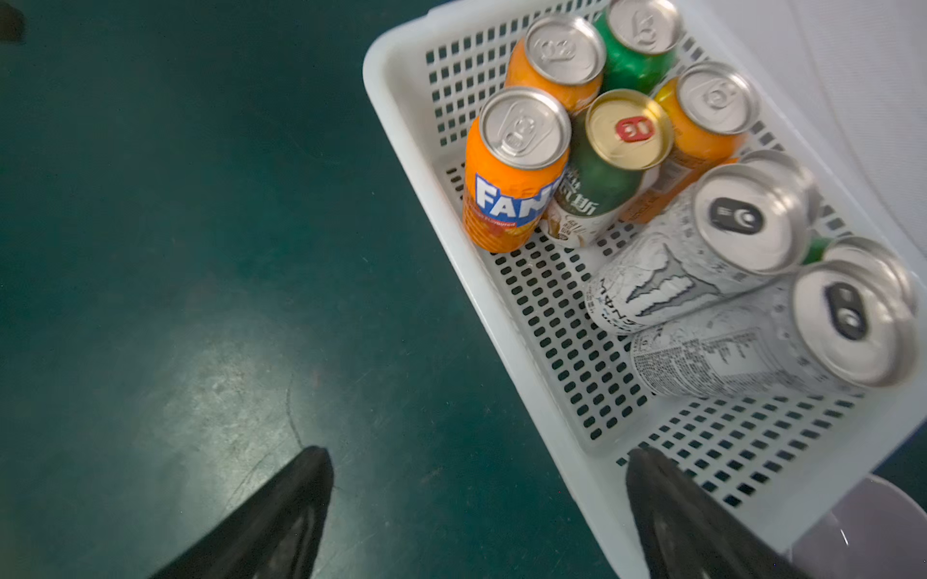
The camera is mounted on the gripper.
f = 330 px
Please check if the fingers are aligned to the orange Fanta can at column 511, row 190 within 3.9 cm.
no
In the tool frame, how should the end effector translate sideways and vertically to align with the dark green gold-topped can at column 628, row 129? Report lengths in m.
right: 0.099; up: 0.077
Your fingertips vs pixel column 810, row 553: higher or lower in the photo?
higher
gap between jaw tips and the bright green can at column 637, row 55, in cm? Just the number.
27.5
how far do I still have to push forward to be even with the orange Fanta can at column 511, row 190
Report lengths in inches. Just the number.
5.6
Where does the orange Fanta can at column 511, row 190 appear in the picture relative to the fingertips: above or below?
above
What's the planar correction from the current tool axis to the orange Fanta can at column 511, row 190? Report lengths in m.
right: 0.023; up: 0.046
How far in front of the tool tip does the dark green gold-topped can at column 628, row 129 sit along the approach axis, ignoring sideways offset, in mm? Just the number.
169
